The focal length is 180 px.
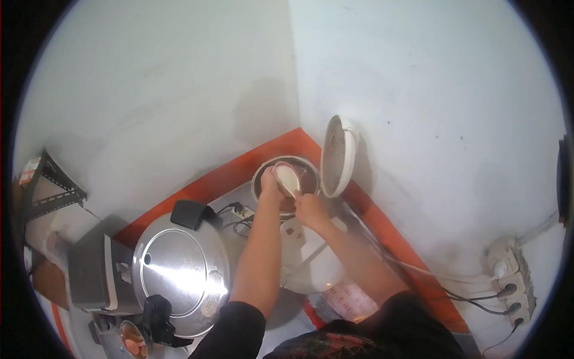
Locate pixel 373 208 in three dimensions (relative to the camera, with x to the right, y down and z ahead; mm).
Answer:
(349, 121, 728)

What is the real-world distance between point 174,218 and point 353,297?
0.70 metres

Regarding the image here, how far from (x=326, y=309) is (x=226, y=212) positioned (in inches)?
25.07

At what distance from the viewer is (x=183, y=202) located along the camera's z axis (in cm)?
43.3

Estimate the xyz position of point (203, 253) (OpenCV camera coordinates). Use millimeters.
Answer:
(-221, 180, 389)

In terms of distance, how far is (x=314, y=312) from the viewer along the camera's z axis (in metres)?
0.57

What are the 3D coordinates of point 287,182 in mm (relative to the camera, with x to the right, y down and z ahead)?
(-14, 7, 542)

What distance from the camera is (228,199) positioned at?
33.65 inches

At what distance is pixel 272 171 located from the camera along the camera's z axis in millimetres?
535

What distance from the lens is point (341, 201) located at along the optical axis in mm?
837

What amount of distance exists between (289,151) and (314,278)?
25.53 inches

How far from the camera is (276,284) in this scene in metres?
0.34

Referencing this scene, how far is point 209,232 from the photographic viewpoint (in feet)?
1.39

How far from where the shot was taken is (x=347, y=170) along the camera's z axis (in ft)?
1.42

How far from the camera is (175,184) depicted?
668mm
